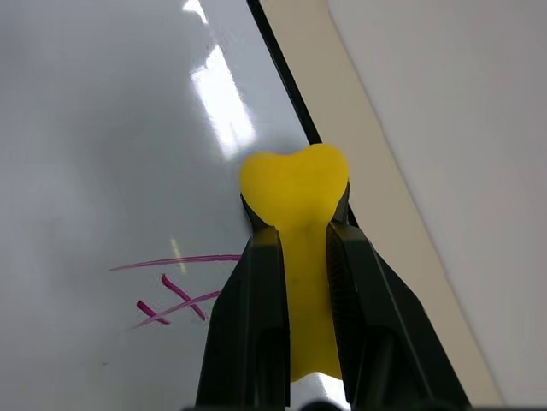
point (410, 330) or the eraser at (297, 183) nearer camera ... Point (410, 330)
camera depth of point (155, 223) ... 12.2 centimetres
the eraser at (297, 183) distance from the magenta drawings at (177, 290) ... 6.0 centimetres
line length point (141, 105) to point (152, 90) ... 0.7 centimetres
